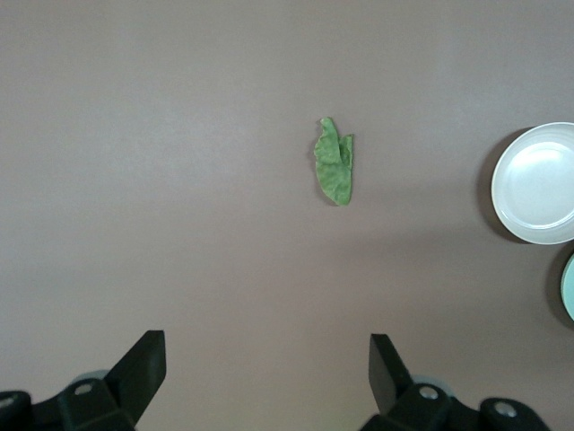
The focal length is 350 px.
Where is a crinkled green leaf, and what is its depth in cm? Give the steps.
Position in the image: (334, 152)
Edge pixels: (331, 199), (334, 125)
Span in the image = sqrt((334 - 331)^2 + (199 - 125)^2) = 74 px
True span: about 12.2 cm
Distance = focal length * true span / span in the image = 350 * 12.2 / 74 = 57.7 cm
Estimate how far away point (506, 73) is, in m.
0.56
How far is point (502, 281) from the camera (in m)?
0.61
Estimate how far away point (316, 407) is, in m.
0.66
